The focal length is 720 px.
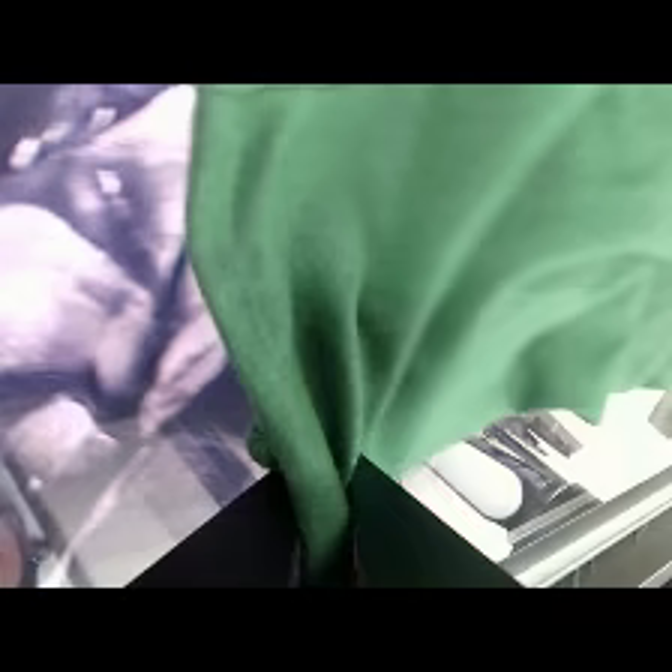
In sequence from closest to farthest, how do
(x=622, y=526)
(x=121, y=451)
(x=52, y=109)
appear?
(x=52, y=109) → (x=121, y=451) → (x=622, y=526)

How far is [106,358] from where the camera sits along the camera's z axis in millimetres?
162

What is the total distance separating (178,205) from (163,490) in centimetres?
8.5

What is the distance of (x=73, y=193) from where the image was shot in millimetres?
135

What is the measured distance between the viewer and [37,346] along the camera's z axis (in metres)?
0.149

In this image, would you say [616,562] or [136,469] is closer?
[136,469]

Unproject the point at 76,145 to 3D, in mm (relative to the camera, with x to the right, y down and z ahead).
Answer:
(-43, -37, 130)

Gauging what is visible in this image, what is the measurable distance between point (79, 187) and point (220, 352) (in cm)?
6.1

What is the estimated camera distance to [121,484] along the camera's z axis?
0.188 m

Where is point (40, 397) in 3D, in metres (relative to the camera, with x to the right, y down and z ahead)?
(-0.060, 0.011, 0.157)

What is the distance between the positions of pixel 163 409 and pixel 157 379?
0.011m

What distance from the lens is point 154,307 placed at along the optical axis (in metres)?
0.163

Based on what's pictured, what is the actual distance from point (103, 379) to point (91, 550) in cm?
5.7

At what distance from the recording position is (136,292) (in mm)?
157

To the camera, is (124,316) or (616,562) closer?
(124,316)

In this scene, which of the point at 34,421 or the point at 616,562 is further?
the point at 616,562

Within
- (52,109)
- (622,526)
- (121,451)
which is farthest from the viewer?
(622,526)

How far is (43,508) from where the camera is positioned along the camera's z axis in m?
0.175

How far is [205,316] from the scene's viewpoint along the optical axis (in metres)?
0.174

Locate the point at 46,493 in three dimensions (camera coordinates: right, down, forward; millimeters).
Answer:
(-64, 35, 173)

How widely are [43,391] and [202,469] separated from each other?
0.061m

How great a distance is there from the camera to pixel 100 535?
0.193 m

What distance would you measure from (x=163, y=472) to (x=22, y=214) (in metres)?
0.087
